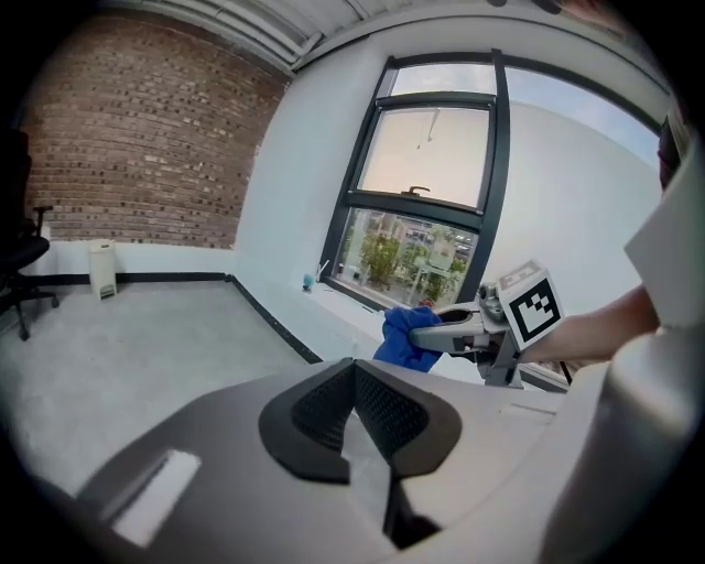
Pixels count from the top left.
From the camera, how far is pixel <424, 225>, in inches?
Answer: 36 in
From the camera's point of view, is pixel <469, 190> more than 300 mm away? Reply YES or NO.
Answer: YES
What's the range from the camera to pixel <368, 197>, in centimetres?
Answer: 103 cm
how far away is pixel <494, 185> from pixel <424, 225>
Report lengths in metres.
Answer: 0.44 m
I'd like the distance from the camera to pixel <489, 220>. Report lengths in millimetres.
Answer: 634 mm
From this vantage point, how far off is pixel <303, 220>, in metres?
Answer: 0.97 m
